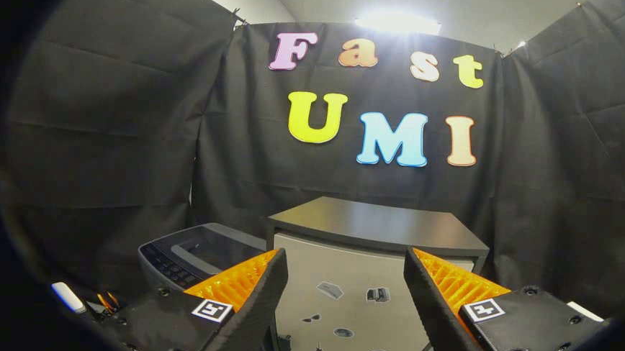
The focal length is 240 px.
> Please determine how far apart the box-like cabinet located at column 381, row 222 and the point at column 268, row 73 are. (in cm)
Somewhere around 119.5 cm.
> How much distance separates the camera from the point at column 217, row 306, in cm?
Close to 7.5 cm.
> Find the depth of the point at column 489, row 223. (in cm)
Depth: 98.8 cm.
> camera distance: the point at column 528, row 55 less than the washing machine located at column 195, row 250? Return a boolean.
False
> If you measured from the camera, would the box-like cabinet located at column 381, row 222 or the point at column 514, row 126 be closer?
That's the box-like cabinet located at column 381, row 222.
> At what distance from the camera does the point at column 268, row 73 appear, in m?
1.247 m.
